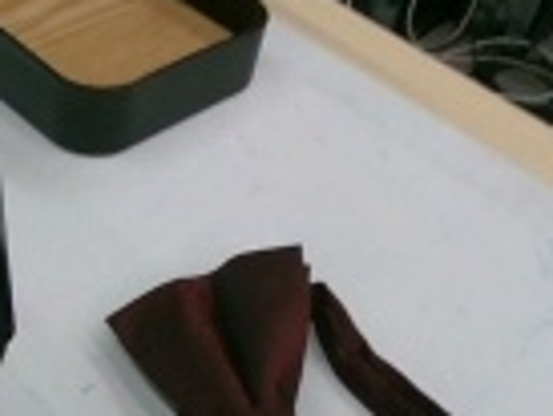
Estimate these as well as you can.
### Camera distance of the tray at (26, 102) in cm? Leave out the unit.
30.0

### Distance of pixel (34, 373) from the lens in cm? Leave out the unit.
23.2

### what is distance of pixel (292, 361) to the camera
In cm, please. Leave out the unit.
22.3

